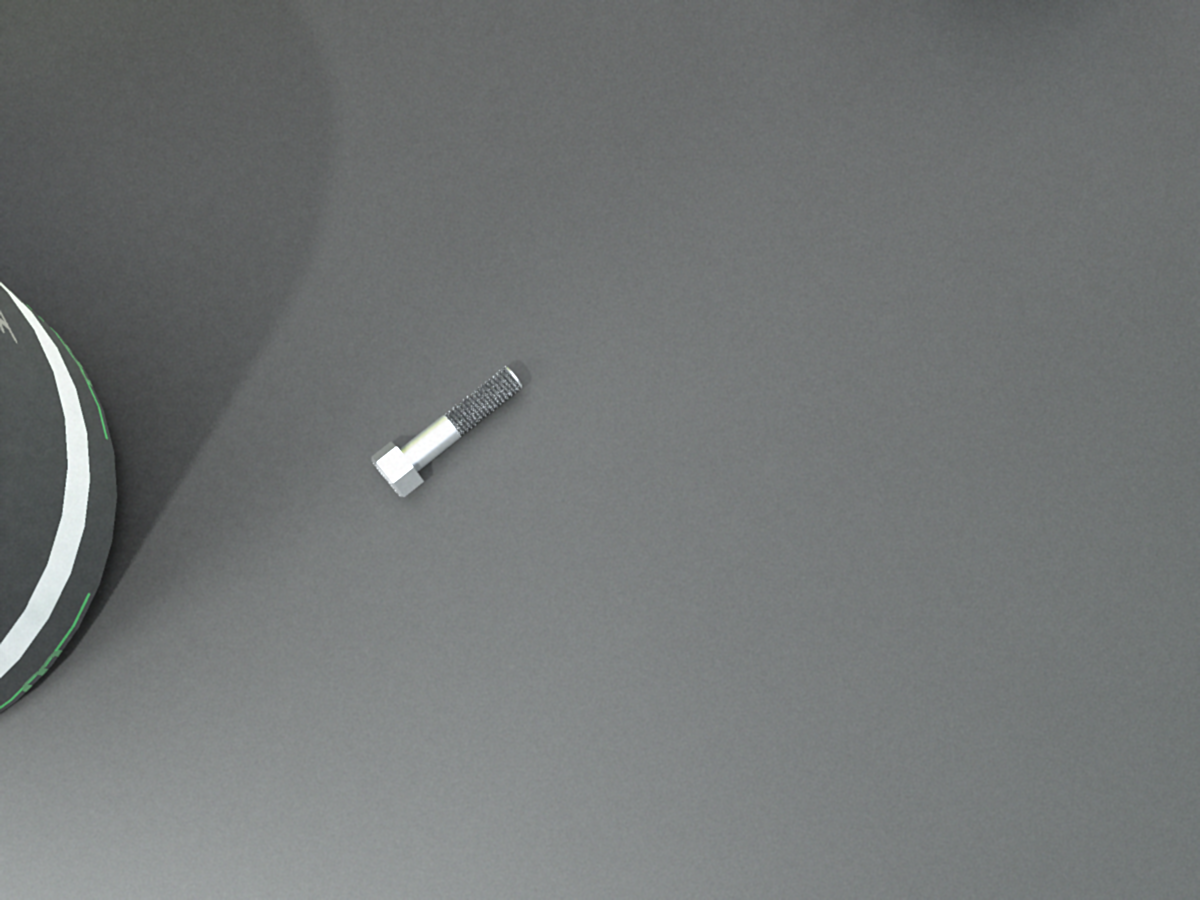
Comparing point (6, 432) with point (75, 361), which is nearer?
point (6, 432)

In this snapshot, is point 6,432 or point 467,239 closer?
point 6,432

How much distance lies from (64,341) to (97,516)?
39mm

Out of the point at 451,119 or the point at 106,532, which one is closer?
the point at 106,532

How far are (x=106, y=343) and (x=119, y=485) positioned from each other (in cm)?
2.5

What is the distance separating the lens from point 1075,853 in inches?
10.86

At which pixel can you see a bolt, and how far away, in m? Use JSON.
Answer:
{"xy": [442, 433], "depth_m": 0.284}

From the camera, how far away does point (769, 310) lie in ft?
0.97

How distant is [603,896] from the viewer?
27.4 centimetres

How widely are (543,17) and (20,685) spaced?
14.7cm

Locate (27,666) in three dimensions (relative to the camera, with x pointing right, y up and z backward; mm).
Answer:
(-91, -34, -267)

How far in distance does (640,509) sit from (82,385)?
0.311 feet

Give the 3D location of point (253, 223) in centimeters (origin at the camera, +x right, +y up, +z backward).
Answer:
(-6.1, 4.0, -29.8)

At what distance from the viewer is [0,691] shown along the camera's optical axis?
0.27 m

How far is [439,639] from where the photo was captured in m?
0.28

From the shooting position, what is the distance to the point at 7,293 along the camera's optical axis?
260 mm

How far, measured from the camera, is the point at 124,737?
0.28m

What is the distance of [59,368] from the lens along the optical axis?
265 mm
